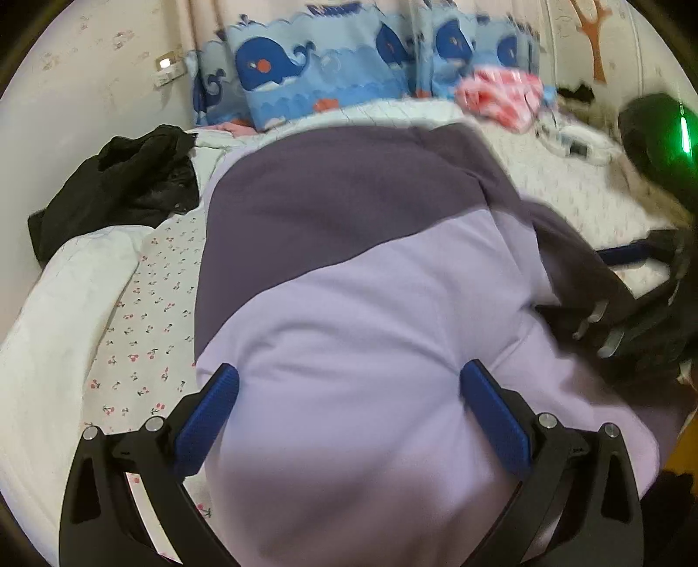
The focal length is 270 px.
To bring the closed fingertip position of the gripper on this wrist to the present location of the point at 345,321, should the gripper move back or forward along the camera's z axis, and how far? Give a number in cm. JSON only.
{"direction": "back", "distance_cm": 2.1}

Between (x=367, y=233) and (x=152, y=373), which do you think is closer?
(x=367, y=233)

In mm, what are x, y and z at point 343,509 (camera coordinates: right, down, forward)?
(-3, 80, 75)

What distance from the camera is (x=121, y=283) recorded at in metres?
0.316

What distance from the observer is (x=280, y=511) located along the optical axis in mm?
73

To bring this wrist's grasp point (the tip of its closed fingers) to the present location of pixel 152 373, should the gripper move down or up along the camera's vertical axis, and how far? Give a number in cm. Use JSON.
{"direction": "down", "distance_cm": 5.2}

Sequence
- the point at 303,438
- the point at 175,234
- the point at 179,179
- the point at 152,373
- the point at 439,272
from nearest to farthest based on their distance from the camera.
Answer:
the point at 303,438
the point at 439,272
the point at 152,373
the point at 175,234
the point at 179,179

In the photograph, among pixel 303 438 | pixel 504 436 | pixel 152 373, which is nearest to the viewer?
pixel 504 436

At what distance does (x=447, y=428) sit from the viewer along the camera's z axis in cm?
9.3

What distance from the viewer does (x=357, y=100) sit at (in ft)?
2.537

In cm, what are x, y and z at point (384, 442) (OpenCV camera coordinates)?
(1.3, 5.7, 9.0)

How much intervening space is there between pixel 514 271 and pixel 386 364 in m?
0.078

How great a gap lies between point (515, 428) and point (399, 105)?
0.869 metres

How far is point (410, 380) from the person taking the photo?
10.3 centimetres

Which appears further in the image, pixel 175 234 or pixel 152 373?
pixel 175 234

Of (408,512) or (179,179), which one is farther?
(179,179)

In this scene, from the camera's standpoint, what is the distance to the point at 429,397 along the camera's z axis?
0.100 metres

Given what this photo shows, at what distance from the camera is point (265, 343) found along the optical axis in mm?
108

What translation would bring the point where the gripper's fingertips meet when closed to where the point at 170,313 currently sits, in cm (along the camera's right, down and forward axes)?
(-22.3, -0.7, 14.8)

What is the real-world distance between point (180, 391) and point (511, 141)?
30.33 inches

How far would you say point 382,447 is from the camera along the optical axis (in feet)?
0.291

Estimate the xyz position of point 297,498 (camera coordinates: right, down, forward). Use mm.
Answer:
(-20, 77, 76)

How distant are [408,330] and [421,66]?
100.8 cm

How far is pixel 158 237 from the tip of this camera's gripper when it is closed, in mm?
495

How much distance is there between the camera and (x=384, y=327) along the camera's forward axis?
0.109 m

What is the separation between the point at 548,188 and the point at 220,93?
39.96 inches

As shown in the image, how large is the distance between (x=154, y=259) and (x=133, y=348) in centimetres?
20.8
